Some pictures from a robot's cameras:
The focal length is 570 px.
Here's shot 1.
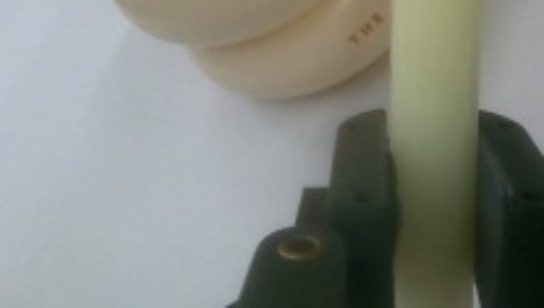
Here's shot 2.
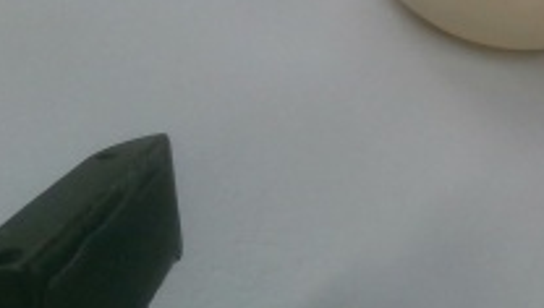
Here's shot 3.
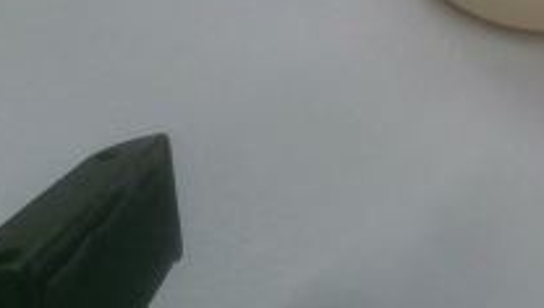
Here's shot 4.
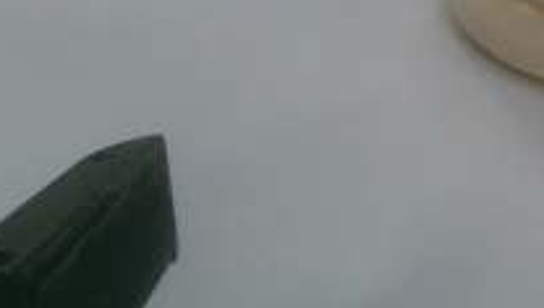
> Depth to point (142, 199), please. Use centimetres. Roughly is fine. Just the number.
8
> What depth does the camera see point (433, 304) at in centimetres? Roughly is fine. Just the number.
16
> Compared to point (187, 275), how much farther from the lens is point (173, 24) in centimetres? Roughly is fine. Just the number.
7
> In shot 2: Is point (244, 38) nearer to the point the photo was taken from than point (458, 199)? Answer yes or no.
no
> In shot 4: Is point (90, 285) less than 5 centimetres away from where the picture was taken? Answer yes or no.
no
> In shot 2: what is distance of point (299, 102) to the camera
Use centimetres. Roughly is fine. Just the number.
19
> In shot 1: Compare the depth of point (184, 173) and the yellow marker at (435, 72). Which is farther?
point (184, 173)
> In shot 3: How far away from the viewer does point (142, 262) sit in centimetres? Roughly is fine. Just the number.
8
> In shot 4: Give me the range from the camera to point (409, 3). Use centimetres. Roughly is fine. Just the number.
25
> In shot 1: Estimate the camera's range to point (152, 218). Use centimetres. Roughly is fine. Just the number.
22
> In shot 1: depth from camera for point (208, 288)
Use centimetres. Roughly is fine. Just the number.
19
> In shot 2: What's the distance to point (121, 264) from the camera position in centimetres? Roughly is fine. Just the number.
8
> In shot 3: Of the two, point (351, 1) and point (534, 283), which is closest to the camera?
point (534, 283)
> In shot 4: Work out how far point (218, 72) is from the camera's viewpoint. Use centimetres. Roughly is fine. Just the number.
22
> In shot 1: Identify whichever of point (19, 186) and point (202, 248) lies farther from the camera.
point (19, 186)
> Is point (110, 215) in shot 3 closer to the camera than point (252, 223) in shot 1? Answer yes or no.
yes
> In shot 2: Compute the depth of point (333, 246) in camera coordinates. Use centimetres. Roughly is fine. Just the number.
16
